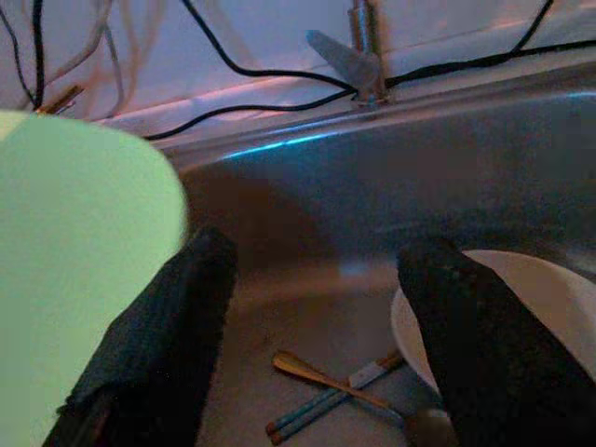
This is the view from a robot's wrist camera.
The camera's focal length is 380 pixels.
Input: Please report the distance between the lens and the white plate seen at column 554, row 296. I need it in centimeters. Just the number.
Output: 31.4
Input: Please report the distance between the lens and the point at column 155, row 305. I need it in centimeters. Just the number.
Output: 6.5
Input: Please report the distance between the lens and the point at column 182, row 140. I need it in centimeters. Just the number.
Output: 42.6
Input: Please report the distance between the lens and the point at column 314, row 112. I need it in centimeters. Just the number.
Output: 40.5
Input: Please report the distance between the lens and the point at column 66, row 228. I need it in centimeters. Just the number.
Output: 14.2
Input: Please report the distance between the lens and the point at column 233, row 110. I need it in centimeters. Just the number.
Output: 43.3
